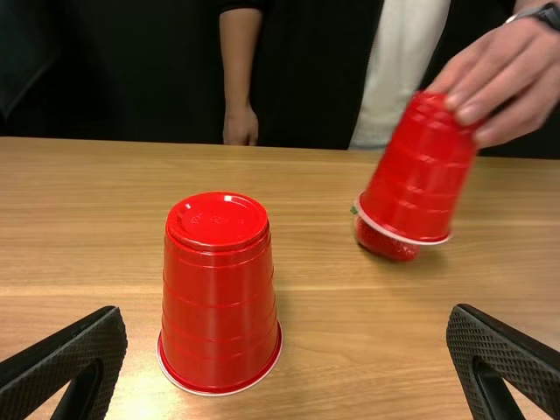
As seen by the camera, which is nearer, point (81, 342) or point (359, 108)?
point (81, 342)

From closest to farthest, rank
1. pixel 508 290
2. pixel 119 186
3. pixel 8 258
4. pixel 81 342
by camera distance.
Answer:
1. pixel 81 342
2. pixel 8 258
3. pixel 508 290
4. pixel 119 186

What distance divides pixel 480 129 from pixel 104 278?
1.123 ft

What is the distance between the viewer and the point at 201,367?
0.729ft

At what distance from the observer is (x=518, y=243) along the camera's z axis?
0.421 m

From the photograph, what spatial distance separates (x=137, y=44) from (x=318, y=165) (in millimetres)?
369

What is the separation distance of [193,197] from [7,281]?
0.208 meters

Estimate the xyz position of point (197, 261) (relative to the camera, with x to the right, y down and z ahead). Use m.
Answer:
(-0.049, 0.030, 0.195)

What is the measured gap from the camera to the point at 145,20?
1.834 feet

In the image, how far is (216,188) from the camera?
0.473 m

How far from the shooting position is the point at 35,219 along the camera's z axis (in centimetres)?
37.8

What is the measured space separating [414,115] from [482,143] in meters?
0.059

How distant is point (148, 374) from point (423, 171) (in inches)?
10.47

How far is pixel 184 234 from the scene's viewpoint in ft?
0.643

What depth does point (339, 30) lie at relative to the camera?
56.7 cm

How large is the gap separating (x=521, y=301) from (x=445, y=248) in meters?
0.091

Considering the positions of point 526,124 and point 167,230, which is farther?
point 526,124

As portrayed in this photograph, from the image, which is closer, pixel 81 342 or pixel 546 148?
pixel 81 342

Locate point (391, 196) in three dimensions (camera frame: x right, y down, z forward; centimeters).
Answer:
(10.1, -1.1, 31.8)

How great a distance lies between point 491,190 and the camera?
21.49 inches

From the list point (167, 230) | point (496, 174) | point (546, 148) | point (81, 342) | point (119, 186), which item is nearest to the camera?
point (81, 342)

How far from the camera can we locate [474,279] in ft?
1.164

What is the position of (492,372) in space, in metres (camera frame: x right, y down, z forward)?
(0.041, 0.032, 0.067)
